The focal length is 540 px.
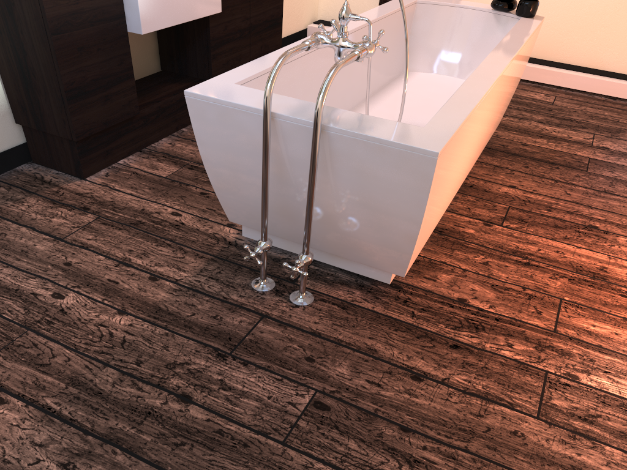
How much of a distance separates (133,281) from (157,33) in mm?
1820

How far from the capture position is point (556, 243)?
2.33 metres

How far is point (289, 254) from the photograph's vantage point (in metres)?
2.14

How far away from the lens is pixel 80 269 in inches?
77.8

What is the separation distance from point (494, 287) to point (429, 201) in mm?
657

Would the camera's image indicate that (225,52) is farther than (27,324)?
Yes

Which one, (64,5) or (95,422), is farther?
(64,5)

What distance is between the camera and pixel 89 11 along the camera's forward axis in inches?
86.8

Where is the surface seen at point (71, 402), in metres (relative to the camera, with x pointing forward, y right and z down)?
(1.51, -0.67, 0.41)

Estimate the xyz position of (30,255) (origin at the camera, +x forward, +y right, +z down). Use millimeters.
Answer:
(2022, -1055, -4)

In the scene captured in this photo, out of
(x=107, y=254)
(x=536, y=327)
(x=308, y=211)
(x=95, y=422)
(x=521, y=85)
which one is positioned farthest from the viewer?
(x=521, y=85)

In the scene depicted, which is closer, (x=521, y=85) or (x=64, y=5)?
(x=64, y=5)

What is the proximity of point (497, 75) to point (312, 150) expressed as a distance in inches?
35.6

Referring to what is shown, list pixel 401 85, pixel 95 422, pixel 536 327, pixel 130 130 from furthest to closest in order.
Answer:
pixel 401 85 → pixel 130 130 → pixel 536 327 → pixel 95 422

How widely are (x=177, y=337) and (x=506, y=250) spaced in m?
1.38

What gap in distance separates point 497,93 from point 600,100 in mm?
2307

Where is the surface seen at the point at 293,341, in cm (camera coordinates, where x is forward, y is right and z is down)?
(176, -6, 27)

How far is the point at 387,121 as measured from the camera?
1.55 metres

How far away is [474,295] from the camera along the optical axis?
6.59 feet

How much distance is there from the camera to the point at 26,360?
1.62 m

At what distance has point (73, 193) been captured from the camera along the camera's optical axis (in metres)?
2.40

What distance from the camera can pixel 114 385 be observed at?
1569mm

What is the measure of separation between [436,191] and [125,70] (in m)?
1.64
